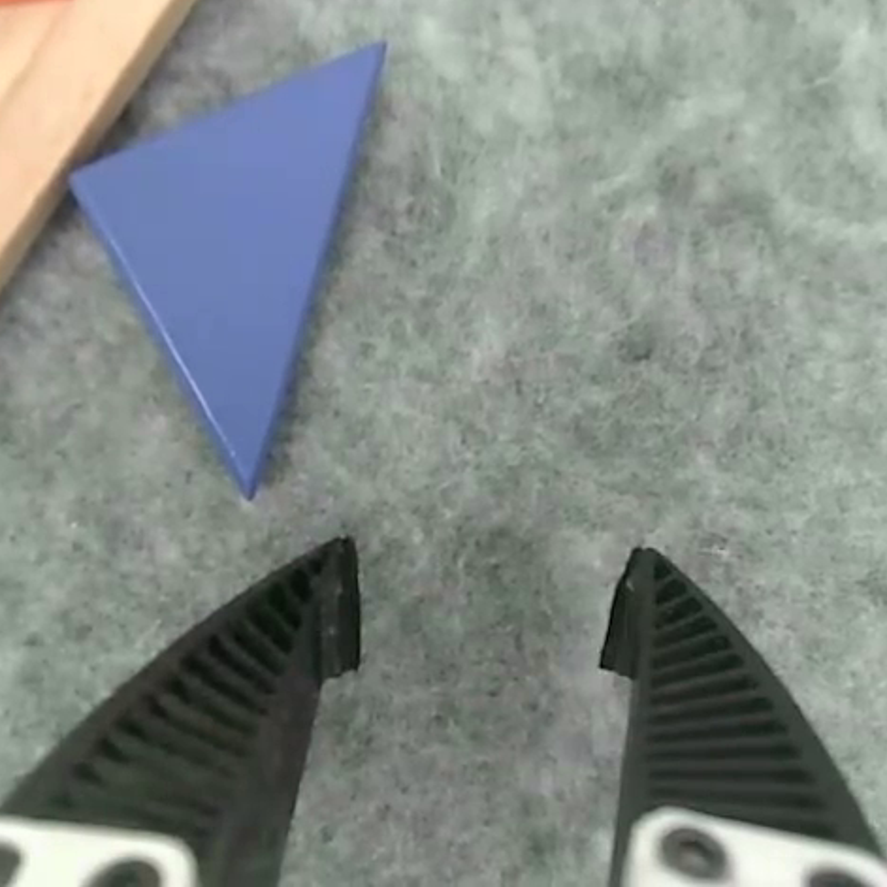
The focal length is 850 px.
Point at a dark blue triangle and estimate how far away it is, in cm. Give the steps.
Location: (213, 217)
Edges: (78, 200), (318, 271)
Size in pixels = √((318 - 78)² + (271 - 200)²) = 250 px
True size ≈ 3.2 cm
Depth = focal length × true size / size in pixels = 850 × 3.2 / 250 = 10.9 cm
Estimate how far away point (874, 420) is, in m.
0.15
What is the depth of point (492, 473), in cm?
13.3
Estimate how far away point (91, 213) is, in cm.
10.9
